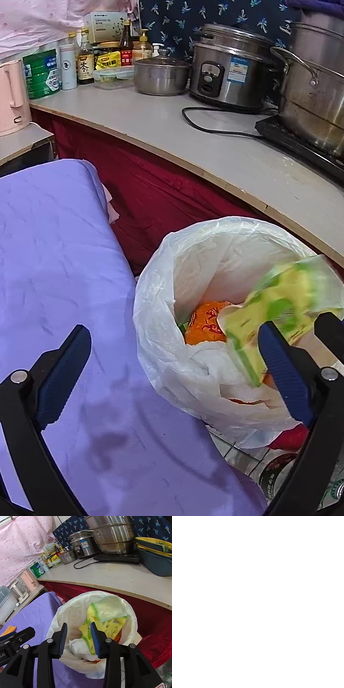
how far the yellow-green snack bag at column 102, row 617 from point column 10, row 593
(in cm) Answer in JSON.
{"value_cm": 89.4}

Give me the depth of the white plastic bag at column 133, row 622. (in cm) Answer in JSON.
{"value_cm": 17.1}

When you look at this photo, can you tell me which of the two, point column 99, row 661 or the yellow-green snack bag at column 102, row 617, is positioned farther away from the camera that took it? Answer in JSON.
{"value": "yellow-green snack bag at column 102, row 617"}

Work out how far point column 10, row 593 is from the camera's viewpoint. (in cm) Answer in JSON.
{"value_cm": 56.6}

Find the depth of point column 138, row 636. (in cm) Answer in JSON.
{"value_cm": 34.4}

From the viewpoint of this shot, is point column 40, row 600 under 100 cm away? Answer in JSON.
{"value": true}

Check whether point column 16, row 588 lies at a greater depth than point column 126, row 567. Answer in JSON.
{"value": true}

